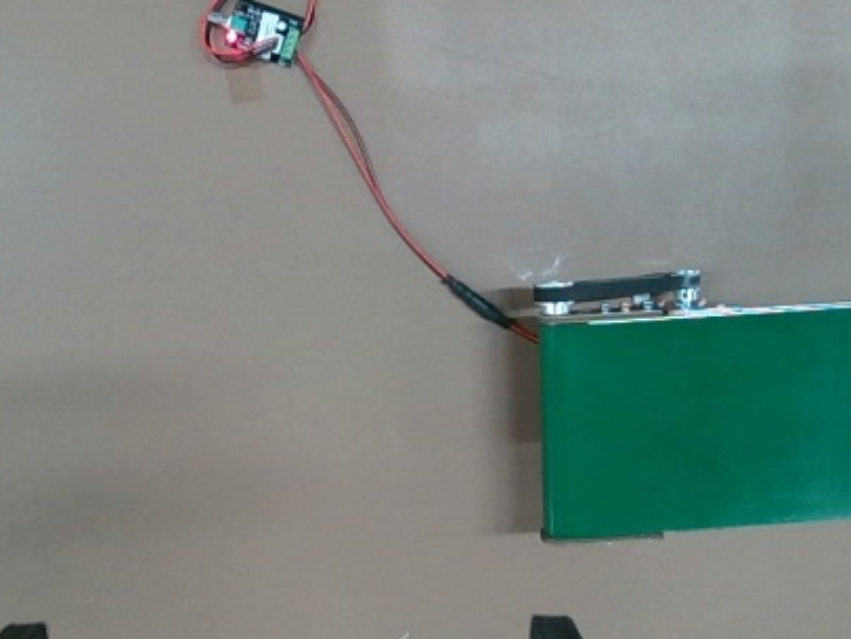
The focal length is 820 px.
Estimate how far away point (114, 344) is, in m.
0.603
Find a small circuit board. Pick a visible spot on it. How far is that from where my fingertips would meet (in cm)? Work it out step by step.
Where the fingertips would meet: at (295, 638), depth ≈ 16.4 cm
Small circuit board: at (252, 24), depth ≈ 56.5 cm
Forward = object depth - fingertip depth = 56.5 - 16.4 = 40.1 cm
Right of the fingertips ≈ -5.5 cm
Down from the fingertips ≈ -27.7 cm
Distance = √(forward² + right² + down²) = √(40.1² + (-5.5)² + (-27.7)²) = 49.0 cm
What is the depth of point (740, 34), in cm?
57.6
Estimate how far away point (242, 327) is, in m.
0.603
